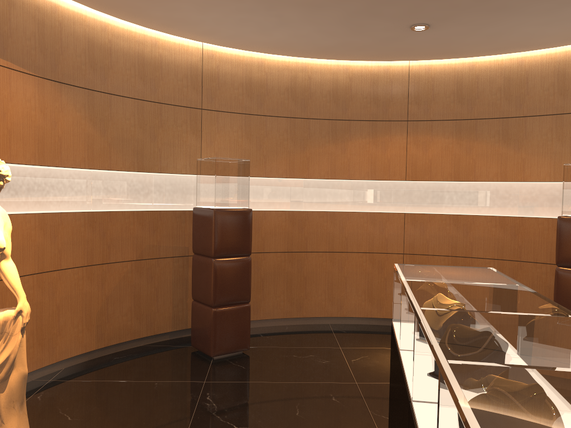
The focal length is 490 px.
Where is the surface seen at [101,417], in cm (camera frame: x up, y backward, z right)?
(-148, -360, -134)

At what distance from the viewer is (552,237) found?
5.52 meters

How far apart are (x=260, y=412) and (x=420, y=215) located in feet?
11.2

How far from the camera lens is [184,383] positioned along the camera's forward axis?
428 cm

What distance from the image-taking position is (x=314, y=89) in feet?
20.1

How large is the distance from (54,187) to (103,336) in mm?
1550

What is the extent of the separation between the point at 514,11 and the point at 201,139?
3.37 m

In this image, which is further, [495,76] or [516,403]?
[495,76]

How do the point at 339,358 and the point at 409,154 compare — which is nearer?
the point at 339,358

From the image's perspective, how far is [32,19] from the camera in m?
4.08

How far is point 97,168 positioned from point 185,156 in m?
1.04

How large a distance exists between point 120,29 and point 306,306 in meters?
3.79

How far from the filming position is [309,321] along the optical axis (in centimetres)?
631

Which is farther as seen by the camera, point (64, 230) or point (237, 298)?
point (237, 298)

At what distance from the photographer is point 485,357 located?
1333mm

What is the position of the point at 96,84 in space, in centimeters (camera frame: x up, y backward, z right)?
(123, -470, -179)

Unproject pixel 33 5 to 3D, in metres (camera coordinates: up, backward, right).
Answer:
(1.72, -4.08, -2.08)

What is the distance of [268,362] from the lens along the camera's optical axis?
485cm

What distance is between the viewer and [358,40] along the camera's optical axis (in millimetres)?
5275

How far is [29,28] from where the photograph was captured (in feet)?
13.3

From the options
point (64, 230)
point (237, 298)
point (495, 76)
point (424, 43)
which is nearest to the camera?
point (64, 230)

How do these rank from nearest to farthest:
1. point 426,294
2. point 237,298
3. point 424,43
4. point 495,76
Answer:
point 426,294
point 237,298
point 424,43
point 495,76

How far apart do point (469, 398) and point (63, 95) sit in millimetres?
4345
